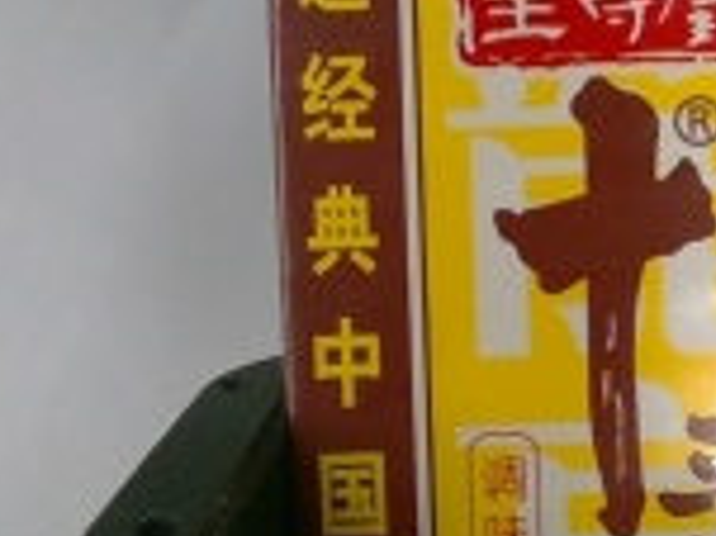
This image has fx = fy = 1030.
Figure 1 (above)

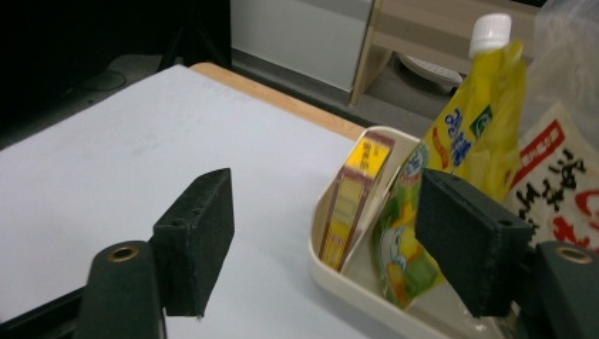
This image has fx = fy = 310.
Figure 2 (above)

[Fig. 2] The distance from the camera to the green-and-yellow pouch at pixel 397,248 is 232 mm.
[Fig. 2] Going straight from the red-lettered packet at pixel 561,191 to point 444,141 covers 73 mm.
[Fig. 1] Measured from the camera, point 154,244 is 213 mm away.
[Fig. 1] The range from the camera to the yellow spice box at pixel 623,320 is 73 mm.
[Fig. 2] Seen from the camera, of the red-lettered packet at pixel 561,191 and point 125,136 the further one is point 125,136.
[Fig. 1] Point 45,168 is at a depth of 230 mm.
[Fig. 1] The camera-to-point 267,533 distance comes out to 73 mm.
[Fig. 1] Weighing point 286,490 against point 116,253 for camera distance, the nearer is point 286,490.
